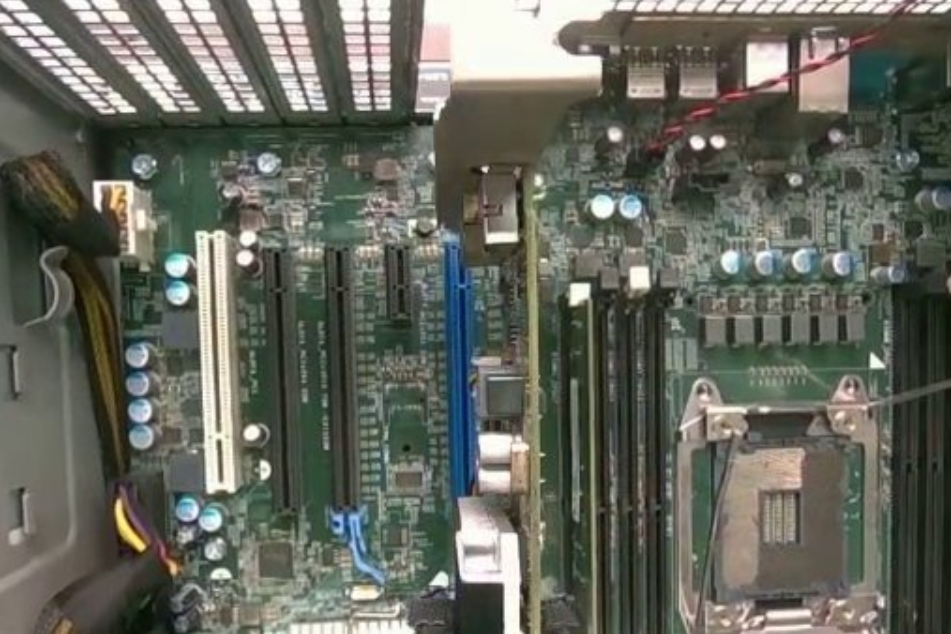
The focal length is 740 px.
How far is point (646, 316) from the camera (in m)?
0.257
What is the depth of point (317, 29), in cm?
18.1
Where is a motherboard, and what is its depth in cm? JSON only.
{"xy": [747, 282], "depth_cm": 26.5}
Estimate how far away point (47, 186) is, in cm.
18.2
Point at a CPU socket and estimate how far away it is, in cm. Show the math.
Pixel: (777, 483)
Edges: (674, 521), (878, 516)
Size in pixels = sqrt((878 - 674)^2 + (521 - 516)^2) = 204 px
Real size ≈ 7.8 cm
Distance = focal length * real size / size in pixels = 740 * 7.8 / 204 = 28.3 cm
